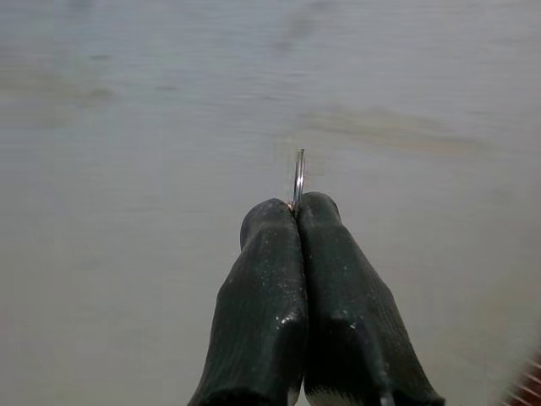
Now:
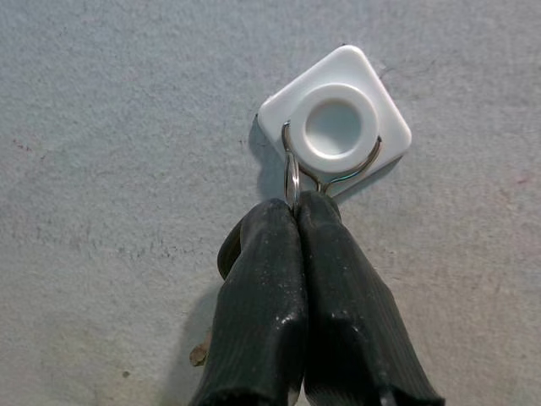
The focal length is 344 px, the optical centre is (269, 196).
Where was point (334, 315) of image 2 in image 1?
on the gripper
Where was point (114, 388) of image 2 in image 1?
out of view
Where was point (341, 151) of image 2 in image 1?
out of view
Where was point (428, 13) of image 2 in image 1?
out of view
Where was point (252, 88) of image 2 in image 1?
out of view
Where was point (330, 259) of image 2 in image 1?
on the gripper
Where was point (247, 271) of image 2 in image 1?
on the gripper
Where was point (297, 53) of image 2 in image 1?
out of view
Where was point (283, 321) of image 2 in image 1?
on the gripper
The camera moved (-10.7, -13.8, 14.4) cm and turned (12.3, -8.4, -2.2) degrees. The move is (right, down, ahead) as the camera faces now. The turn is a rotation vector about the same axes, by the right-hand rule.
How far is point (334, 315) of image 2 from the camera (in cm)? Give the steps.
Same point in image 1: it moves with the camera, so can't triangulate
Estimated depth: about 5.7 cm
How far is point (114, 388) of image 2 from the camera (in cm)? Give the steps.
Same point in image 1: out of view, so can't triangulate
Estimated depth: about 16.8 cm
